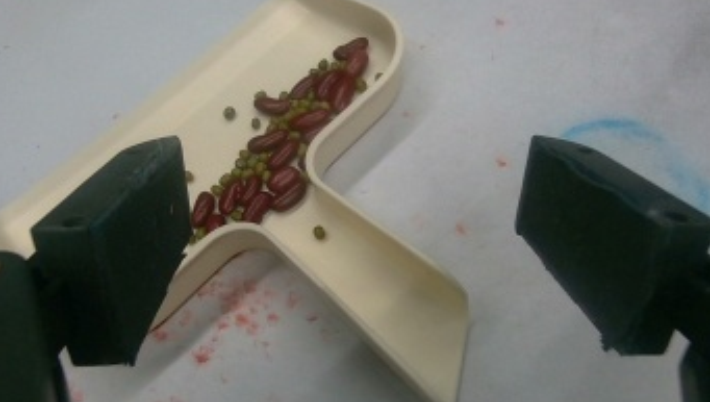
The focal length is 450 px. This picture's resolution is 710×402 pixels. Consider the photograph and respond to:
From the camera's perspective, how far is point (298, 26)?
219 mm

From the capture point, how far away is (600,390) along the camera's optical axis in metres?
0.12

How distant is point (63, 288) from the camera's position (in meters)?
0.07

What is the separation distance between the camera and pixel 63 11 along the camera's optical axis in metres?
0.27

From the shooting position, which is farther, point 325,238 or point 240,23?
point 240,23

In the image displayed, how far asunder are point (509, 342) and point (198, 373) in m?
0.09

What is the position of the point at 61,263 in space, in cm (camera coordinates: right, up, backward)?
(-4.6, -1.0, -6.9)

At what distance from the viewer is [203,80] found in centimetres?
21.0

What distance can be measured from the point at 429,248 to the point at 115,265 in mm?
98

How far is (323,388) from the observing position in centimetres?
13.2

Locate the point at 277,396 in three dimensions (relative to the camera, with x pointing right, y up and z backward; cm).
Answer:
(-2.3, -5.8, -13.2)

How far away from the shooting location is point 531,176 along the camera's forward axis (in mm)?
98

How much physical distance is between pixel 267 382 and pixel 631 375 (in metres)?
0.10

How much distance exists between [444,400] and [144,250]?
8.8 cm

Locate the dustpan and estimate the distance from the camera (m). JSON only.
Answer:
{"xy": [379, 288], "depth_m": 0.144}

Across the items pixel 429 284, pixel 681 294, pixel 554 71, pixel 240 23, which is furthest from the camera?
pixel 240 23

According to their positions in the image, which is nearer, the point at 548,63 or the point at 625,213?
the point at 625,213

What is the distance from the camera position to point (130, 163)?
8.9 cm
